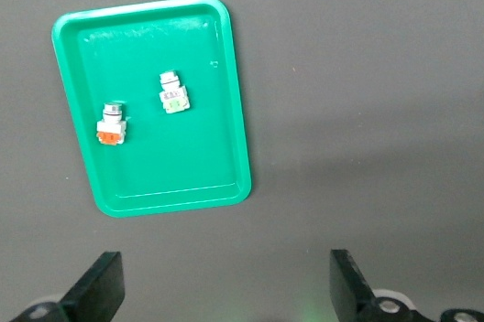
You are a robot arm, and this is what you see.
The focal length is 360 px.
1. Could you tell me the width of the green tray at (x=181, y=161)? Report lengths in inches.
Approximately 10.3 inches.
